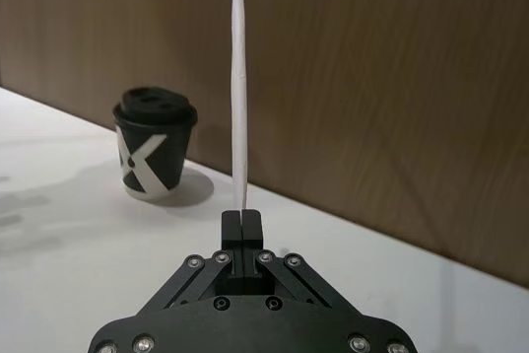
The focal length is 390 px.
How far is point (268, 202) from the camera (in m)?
0.453
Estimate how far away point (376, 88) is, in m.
0.378
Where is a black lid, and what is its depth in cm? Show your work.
Location: (147, 105)
Opposite edges: (119, 104), (191, 106)
Size in the image = √((191 - 119)² + (106 - 104)²) = 72 px
Physical size ≈ 7.4 cm
Distance from the camera = focal length × physical size / size in the image = 390 × 7.4 / 72 = 40.1 cm
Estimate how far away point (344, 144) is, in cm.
41.3
